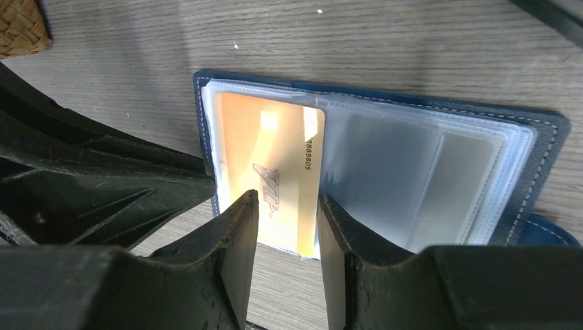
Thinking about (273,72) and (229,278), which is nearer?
(229,278)

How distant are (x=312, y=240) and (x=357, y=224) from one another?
71mm

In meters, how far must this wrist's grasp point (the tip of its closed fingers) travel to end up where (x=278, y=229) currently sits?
0.031

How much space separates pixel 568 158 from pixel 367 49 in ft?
0.270

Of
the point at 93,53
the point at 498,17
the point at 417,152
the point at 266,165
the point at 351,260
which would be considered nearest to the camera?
the point at 351,260

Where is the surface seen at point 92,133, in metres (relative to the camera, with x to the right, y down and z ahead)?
(-0.096, -0.016, 0.141)

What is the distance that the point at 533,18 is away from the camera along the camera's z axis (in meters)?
0.093

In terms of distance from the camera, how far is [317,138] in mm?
139

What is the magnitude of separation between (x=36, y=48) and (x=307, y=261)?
0.748ft

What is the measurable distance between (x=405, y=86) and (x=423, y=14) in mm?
26

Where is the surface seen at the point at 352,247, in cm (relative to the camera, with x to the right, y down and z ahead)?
(1.6, 2.2, 7.9)

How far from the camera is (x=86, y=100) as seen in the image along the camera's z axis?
21.4cm

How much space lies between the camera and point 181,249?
7.7 centimetres

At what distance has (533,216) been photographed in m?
0.117

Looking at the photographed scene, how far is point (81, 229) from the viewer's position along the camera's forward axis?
0.133 meters

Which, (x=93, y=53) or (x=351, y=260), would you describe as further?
(x=93, y=53)

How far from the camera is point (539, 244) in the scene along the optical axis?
0.382ft

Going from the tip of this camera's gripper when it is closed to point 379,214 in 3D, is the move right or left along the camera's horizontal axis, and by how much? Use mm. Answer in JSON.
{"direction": "right", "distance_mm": 45}

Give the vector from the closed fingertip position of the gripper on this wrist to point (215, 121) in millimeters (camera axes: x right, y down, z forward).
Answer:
(-39, -41, 10)

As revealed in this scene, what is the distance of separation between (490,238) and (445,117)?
0.058m

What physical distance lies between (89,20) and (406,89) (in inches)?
7.40

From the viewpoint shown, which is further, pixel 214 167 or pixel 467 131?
pixel 214 167

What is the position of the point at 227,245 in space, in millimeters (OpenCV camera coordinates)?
(-18, 22, 81)

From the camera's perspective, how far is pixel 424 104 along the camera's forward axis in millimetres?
117

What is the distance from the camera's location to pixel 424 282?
0.037m

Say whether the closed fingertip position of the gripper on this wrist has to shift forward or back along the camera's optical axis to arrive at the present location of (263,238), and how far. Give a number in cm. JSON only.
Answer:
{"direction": "forward", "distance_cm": 3.1}

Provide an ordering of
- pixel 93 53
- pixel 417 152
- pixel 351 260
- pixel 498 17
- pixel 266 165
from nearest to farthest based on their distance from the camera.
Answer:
pixel 351 260
pixel 498 17
pixel 417 152
pixel 266 165
pixel 93 53
